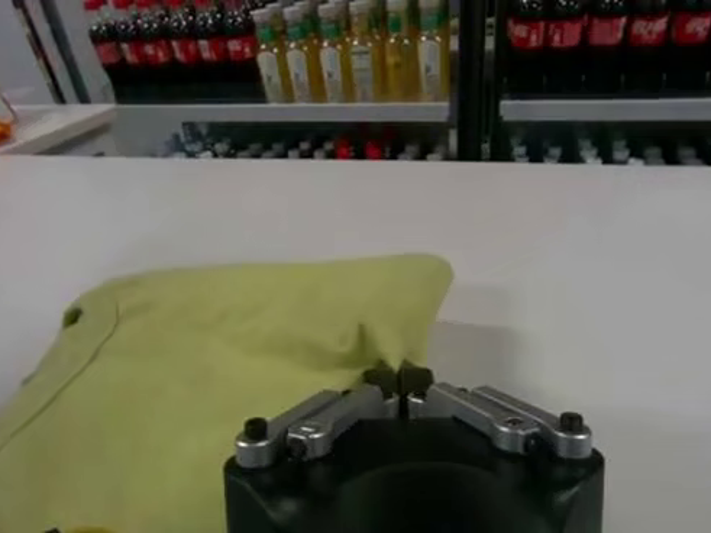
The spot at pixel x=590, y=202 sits 437 mm from the camera.
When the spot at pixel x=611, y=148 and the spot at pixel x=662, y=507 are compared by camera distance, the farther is the spot at pixel x=611, y=148.
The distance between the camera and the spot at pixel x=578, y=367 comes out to 276 mm.
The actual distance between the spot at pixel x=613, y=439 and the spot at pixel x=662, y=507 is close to 37 mm.
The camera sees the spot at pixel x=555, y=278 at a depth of 350 mm.
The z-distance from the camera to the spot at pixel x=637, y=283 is 334 mm.
